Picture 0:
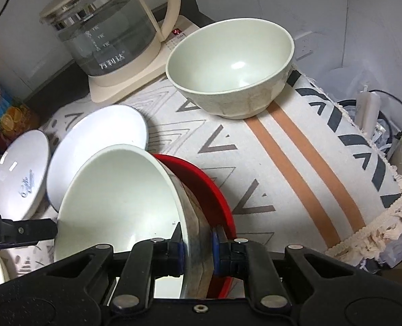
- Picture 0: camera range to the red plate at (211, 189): 6.8in
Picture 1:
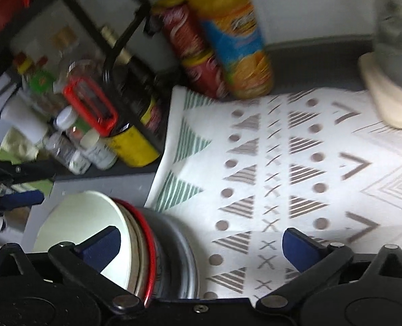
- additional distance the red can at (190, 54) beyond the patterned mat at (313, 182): 3.3in
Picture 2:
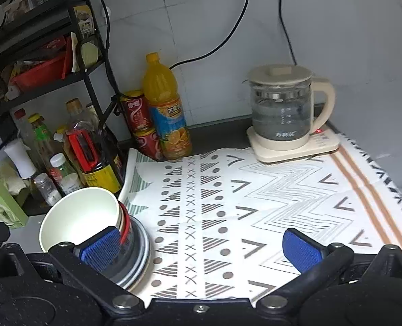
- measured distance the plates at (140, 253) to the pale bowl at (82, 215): 5.2in
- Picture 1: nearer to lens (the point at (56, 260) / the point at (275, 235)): the point at (56, 260)
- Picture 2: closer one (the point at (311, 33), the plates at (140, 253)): the plates at (140, 253)
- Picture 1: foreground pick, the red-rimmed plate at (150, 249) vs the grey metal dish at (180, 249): the red-rimmed plate
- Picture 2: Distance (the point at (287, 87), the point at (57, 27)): 22.2in
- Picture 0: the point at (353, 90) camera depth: 27.8in
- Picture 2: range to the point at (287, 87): 19.2in
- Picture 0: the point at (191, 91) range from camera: 9.7in
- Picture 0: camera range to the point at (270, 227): 9.3in
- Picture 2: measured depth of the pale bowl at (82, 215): 16.5in
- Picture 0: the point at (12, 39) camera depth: 14.1in
